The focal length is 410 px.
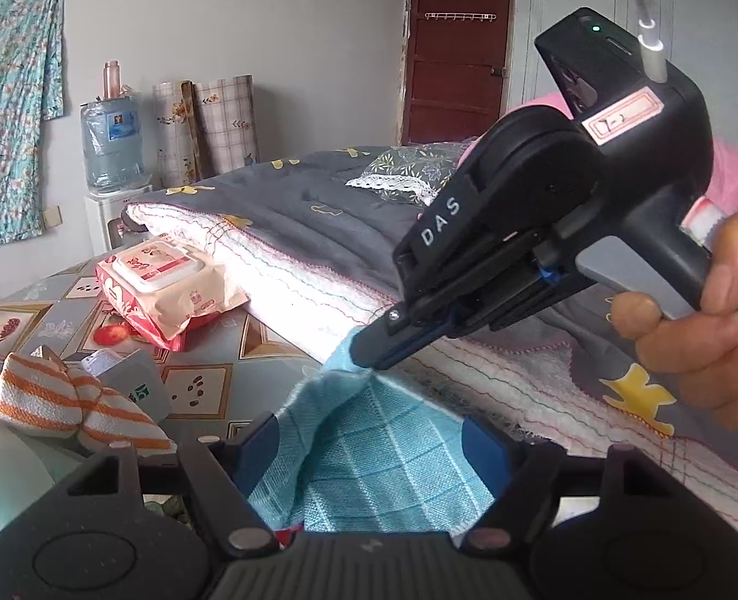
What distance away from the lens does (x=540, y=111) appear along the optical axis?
0.11 m

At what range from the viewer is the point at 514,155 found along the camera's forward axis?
11.0cm

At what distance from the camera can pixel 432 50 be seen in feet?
8.29

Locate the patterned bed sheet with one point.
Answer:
(204, 384)

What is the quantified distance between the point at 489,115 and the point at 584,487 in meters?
2.86

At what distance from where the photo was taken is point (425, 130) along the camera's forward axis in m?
2.83

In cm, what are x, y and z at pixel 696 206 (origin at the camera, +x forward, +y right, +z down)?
(10.7, 11.6, -3.6)

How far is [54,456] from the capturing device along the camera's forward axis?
155 mm

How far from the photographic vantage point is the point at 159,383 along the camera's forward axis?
278 millimetres

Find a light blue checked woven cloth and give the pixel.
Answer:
(372, 471)

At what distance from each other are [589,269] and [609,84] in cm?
7.2

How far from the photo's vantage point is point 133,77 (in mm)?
1392

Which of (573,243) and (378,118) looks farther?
(378,118)

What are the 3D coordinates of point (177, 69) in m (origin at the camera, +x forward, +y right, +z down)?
(1.538, -0.898, -1.101)

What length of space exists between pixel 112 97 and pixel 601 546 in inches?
71.10

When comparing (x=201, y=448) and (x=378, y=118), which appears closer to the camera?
(x=201, y=448)

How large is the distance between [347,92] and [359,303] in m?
2.48

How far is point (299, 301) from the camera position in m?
0.36
